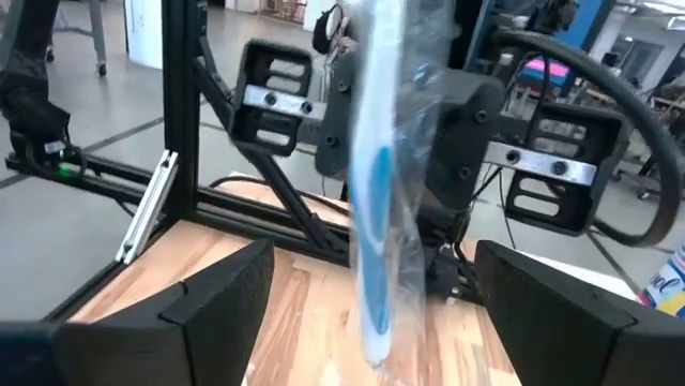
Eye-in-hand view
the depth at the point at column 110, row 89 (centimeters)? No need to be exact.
307 centimeters
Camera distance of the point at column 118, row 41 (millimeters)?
4377 millimeters
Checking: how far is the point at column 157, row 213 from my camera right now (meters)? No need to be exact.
0.46 meters
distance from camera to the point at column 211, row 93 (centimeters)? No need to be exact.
42 centimeters
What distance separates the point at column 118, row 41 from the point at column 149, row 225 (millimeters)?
5112 millimeters
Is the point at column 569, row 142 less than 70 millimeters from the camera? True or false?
False
